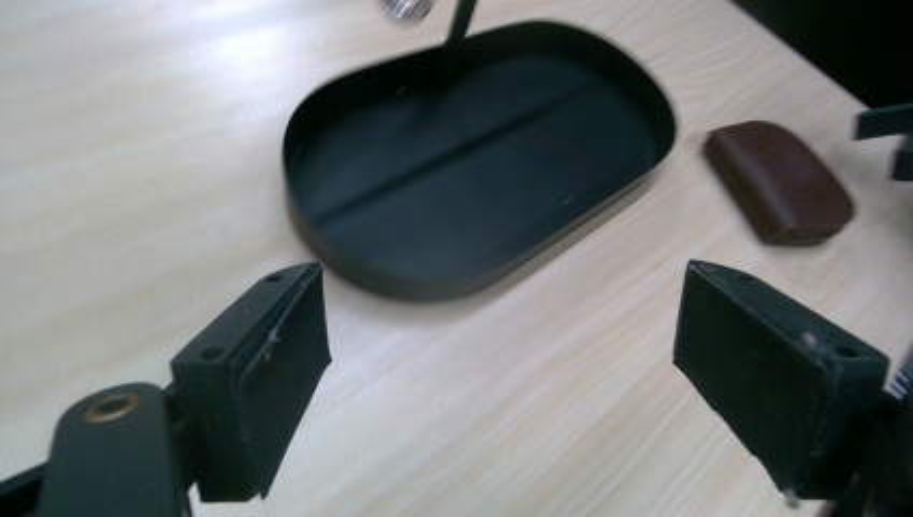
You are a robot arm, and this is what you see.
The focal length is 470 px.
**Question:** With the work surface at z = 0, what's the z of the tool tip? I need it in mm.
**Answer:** 131

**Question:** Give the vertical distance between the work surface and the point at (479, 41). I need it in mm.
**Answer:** 23

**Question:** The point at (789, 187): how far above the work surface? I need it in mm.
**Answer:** 27

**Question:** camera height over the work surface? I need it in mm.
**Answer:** 227

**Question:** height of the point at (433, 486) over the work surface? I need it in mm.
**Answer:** 0

